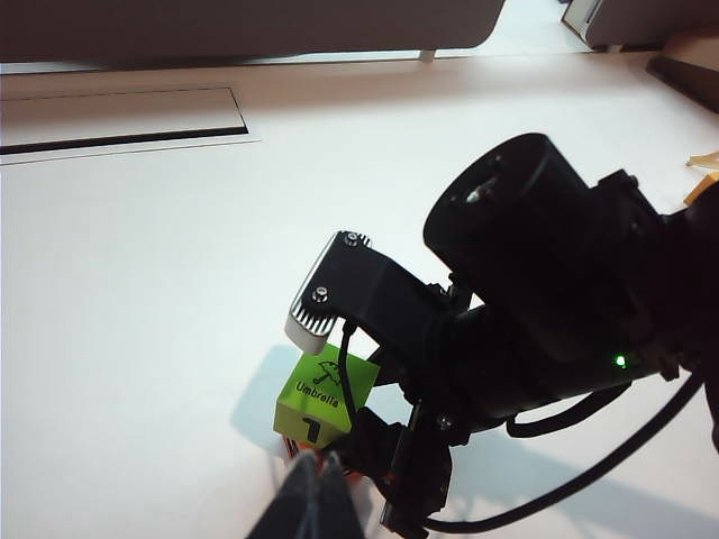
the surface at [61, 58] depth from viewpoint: 59 centimetres.
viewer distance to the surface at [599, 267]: 19 centimetres.
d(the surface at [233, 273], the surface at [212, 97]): 28 centimetres.
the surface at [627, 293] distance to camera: 19 centimetres.
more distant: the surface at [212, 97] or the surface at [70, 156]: The surface at [212, 97].
